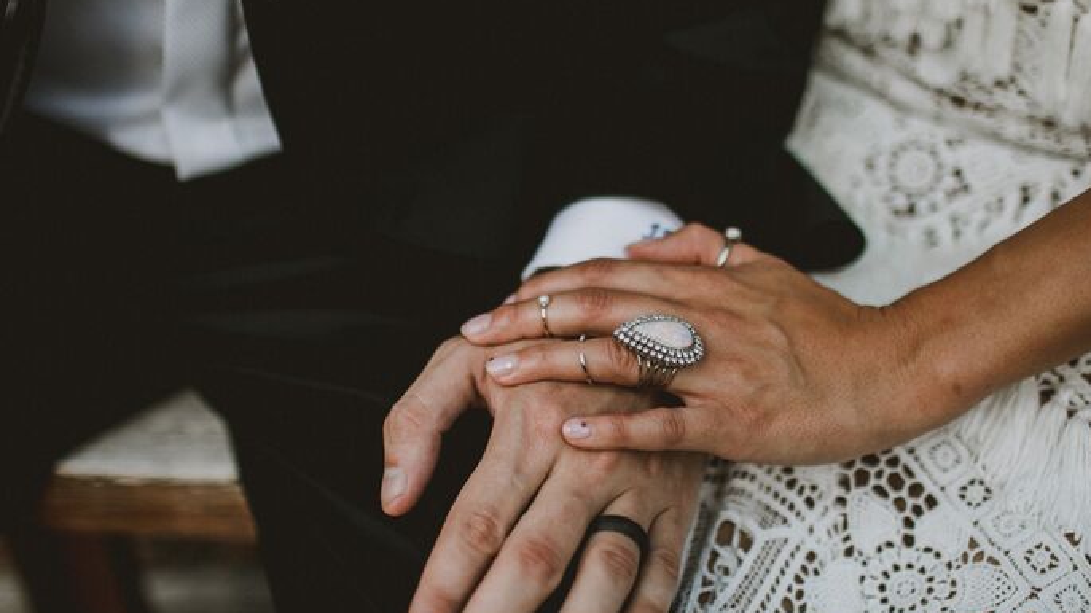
**Question:** Please work out how wide the silver ring at [660, 347] is. (in inches) Answer in a sentence.
**Answer:** A gripper closing on the silver ring at [660, 347] needs an opening of about 1.0 inches.

**Question:** Estimate the real-world distance between the white shirt cuff at [601, 230] and the silver ring at [660, 347]. (in inches) Answer in a sentence.
**Answer:** From the white shirt cuff at [601, 230] to the silver ring at [660, 347] it is 4.0 inches.

**Question:** From the camera, how far is the white shirt cuff? (in inches) Answer in a sentence.
**Answer:** The range from the camera to the white shirt cuff is 19.8 inches.

